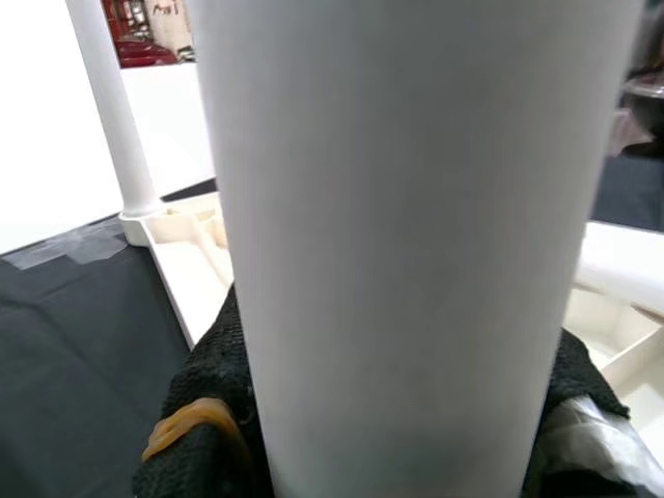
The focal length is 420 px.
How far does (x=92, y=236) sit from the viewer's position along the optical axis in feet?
1.705

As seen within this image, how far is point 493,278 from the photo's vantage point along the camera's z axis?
4.7 centimetres

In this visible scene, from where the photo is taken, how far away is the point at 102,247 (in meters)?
0.491

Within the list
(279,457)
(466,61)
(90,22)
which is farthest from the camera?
(90,22)

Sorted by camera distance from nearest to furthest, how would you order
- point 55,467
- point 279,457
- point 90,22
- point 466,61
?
1. point 466,61
2. point 279,457
3. point 55,467
4. point 90,22

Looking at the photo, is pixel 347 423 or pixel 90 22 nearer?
pixel 347 423

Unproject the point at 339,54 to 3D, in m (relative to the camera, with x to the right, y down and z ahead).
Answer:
(0.001, -0.018, 0.039)

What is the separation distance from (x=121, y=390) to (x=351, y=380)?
0.298m

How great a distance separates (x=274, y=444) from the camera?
0.058 metres

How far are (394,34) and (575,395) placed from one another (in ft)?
0.188

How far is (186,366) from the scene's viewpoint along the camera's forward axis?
67 millimetres

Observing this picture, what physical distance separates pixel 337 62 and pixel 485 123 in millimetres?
15

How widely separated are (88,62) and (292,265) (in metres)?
0.458

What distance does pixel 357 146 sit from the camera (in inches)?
1.64

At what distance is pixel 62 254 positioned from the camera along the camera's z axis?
0.477 meters

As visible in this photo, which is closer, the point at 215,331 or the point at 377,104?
the point at 377,104

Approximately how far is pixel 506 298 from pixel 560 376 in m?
0.028

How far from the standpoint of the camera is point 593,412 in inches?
2.38

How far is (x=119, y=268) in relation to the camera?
17.63 inches

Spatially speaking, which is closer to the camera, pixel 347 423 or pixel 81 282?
pixel 347 423

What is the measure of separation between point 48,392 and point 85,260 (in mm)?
203

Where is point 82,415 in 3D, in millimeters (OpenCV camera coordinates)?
(-165, 114, 278)

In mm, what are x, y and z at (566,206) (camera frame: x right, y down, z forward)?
(27, -4, 47)
